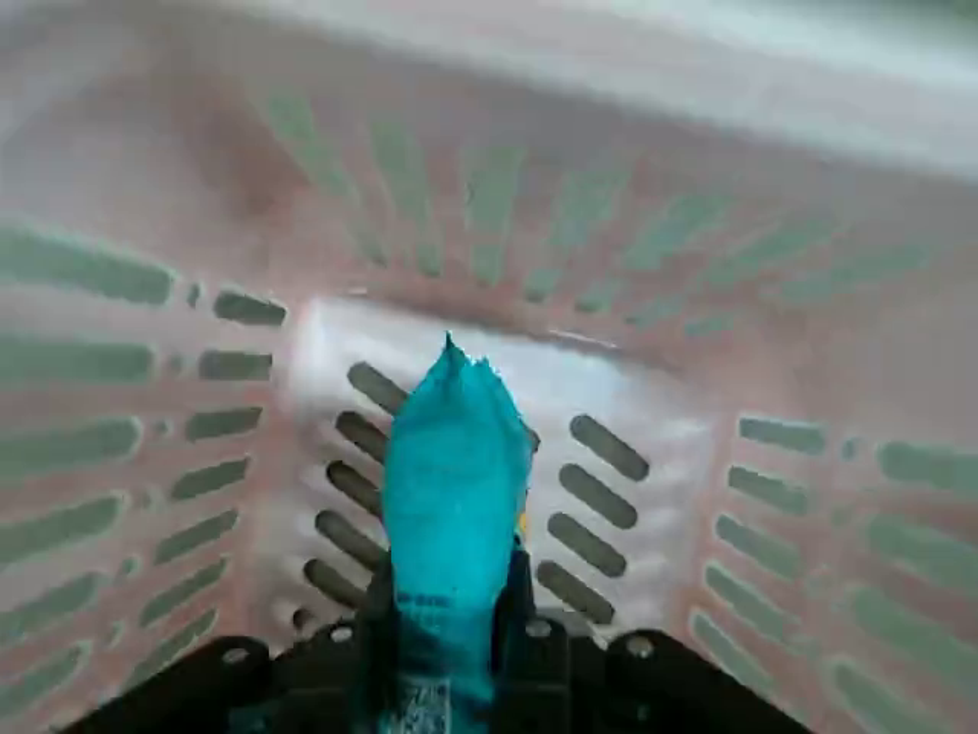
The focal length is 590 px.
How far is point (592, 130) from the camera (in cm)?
7.5
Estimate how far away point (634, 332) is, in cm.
19.7
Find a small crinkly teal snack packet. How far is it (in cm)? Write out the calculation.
Pixel: (456, 467)
Endpoints: (388, 528), (513, 548)
Size in pixels = sqrt((513 - 388)^2 + (548 - 528)^2) = 127 px
True size: about 2.7 cm
Depth = focal length * true size / size in pixels = 590 * 2.7 / 127 = 12.5 cm
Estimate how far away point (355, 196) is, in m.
0.123
